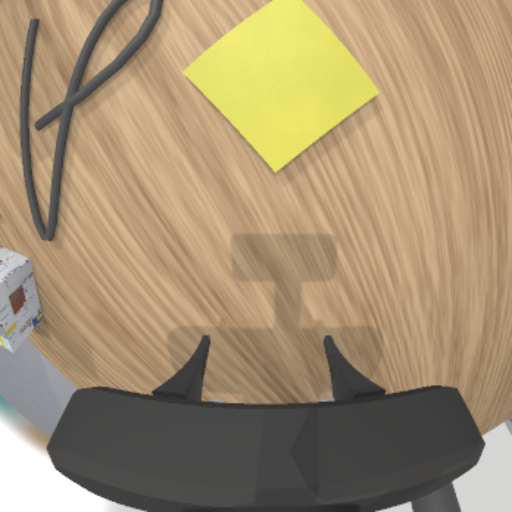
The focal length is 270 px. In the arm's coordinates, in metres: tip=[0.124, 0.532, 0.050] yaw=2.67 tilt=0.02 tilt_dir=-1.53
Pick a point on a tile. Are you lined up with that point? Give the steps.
Tile: pixel (281, 78)
Spot straight below the gripper: (266, 296)
Error right in the picture ≈ 0.004 m
Error up in the picture ≈ 0.119 m
Picture right, in the arm's axes = (cos(yaw), sin(yaw)) = (cos(2.67), sin(2.67)) = (-0.891, 0.454)
Picture up, in the arm's axes = (-sin(yaw), cos(yaw)) = (-0.454, -0.891)
Move = error right × picture right + error up × picture up = 0.004 × (-0.891, 0.454) + 0.119 × (-0.454, -0.891) = (-0.058, -0.104) m
Goal = tip + move = (0.124, 0.532) + (-0.058, -0.104) = (0.066, 0.428) m
Length of the move = √((-0.058)² + (-0.104)²) = 0.119 m
Lined up (within 0.02 m)? 0.119 ≥ 0.02, so no
